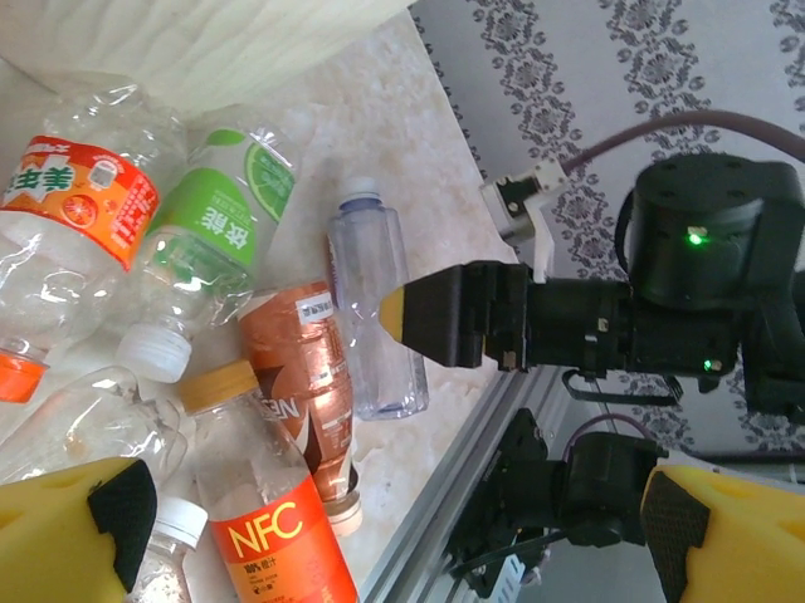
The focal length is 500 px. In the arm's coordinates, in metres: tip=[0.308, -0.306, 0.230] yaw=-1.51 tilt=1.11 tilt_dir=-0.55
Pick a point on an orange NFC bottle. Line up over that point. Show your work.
Orange NFC bottle: pixel (274, 539)
Going straight down, the gripper lands at: (46, 488)
Offset right in the image: about 0.090 m
Offset up in the image: about -0.022 m
Image right, in the arm's axes = (cos(yaw), sin(yaw)) = (cos(-1.51), sin(-1.51)) = (0.061, -0.998)
Image up, in the arm's axes = (-sin(yaw), cos(yaw)) = (0.998, 0.061)
Move = offset right * image right + offset up * image up = 0.090 * (0.061, -0.998) + (-0.022) * (0.998, 0.061) = (-0.016, -0.091) m
Goal = tip + move = (0.308, -0.306) + (-0.016, -0.091) = (0.292, -0.397) m
Length of the move = sqrt((-0.016)^2 + (-0.091)^2) = 0.092 m
Lined up already (within 0.02 m)? 0.092 >= 0.02, so no
